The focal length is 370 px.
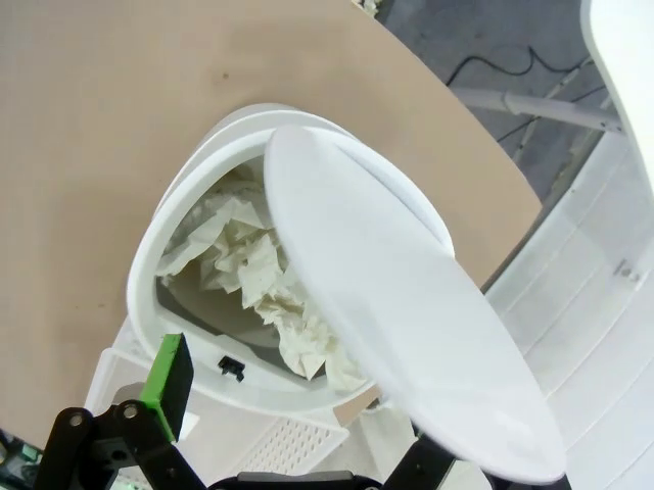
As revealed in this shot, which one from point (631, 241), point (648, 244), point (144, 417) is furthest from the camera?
point (631, 241)

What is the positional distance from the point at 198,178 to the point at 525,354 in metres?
1.385

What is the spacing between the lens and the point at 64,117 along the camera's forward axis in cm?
20.3

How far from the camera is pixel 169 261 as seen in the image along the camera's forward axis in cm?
14.6

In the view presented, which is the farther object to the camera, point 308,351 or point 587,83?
point 587,83

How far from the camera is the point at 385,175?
0.125 metres

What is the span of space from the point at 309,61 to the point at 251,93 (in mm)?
44

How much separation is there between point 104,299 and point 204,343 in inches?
6.70

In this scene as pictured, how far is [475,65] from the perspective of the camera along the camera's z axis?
43.68 inches

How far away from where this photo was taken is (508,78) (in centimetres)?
115.3

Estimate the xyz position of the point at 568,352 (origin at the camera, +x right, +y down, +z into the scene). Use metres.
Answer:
(0.830, 0.340, 1.062)

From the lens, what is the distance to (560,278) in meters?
1.230

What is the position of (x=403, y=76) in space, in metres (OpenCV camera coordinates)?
(0.056, -0.130, 0.248)

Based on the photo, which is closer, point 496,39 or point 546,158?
point 496,39

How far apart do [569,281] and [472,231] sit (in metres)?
1.167

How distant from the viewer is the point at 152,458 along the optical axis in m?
0.072

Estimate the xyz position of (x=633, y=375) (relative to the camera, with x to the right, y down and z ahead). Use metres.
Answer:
(0.958, 0.380, 0.835)

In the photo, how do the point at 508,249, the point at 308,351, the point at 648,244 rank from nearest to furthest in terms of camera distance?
the point at 308,351, the point at 508,249, the point at 648,244

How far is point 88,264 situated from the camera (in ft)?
0.837

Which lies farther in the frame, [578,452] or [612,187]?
[612,187]

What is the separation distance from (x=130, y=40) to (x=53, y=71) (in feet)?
0.204

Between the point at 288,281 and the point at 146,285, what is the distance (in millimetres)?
60

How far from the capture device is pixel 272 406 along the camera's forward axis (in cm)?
17.7
